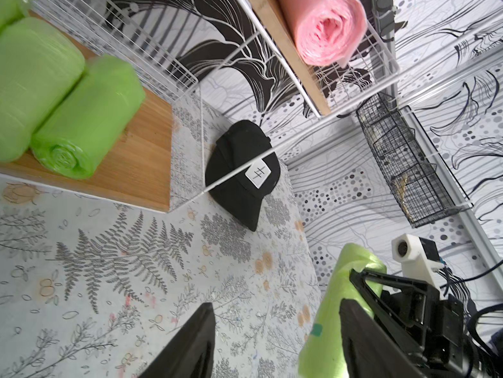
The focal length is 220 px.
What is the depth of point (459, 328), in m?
0.207
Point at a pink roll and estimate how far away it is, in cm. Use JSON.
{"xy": [326, 18], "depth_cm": 14.9}
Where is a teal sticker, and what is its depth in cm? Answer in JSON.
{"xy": [317, 327], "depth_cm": 21.5}
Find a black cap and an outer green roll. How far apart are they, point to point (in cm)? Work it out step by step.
Black cap: at (238, 194), depth ≈ 44.6 cm
Outer green roll: at (74, 139), depth ≈ 18.9 cm
Gap across the image ≈ 11.4 cm
Depth gap = 44.6 − 18.9 = 25.7 cm
Distance = √(gap across the image² + depth gap²) = √(11.4² + 25.7²) = 28.1 cm
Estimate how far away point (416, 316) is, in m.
0.215
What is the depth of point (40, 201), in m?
0.200
